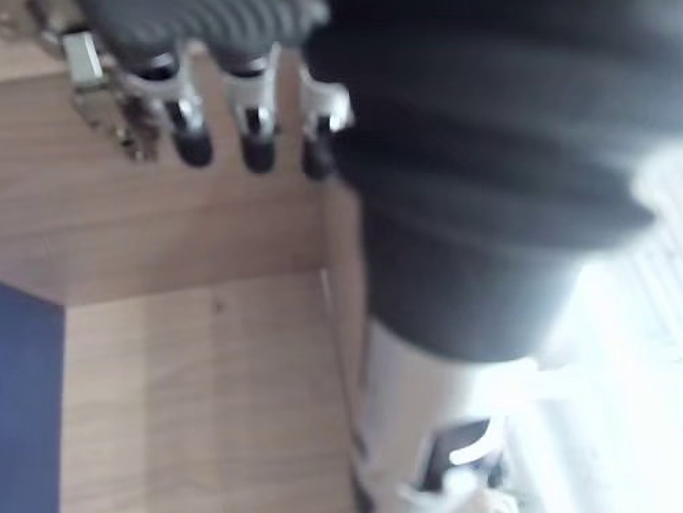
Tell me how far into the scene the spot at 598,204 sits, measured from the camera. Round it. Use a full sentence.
The distance from the camera to the spot at 598,204 is 6 cm.

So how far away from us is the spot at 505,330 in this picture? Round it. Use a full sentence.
Along the camera's viewing axis, the spot at 505,330 is 7 cm out.

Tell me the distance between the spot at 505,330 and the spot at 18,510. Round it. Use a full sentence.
Measured in 3D, the distance from the spot at 505,330 to the spot at 18,510 is 51 cm.

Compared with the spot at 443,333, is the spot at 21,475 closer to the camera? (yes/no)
No.

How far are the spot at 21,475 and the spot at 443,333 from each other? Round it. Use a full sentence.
The real-world distance between the spot at 21,475 and the spot at 443,333 is approximately 50 cm.

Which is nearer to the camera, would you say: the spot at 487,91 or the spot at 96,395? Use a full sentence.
Between the spot at 487,91 and the spot at 96,395, the one more in the foreground is the spot at 487,91.

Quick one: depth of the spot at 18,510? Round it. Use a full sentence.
The camera sees the spot at 18,510 at a depth of 38 cm.

